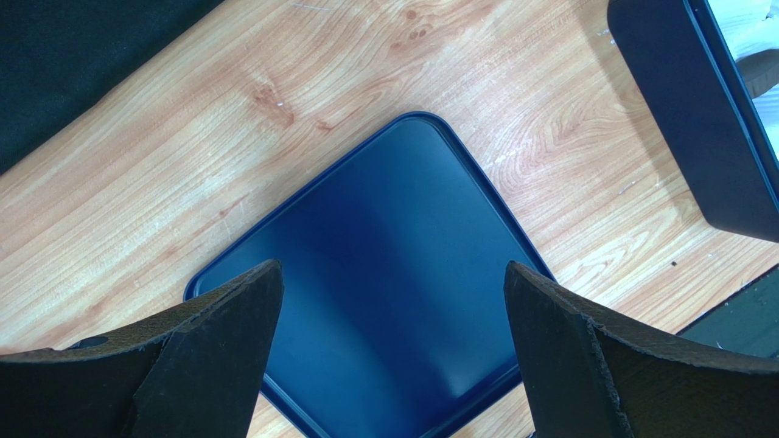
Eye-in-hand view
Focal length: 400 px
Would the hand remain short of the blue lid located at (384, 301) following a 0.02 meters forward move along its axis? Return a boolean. True
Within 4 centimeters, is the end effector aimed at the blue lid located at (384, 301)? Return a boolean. False
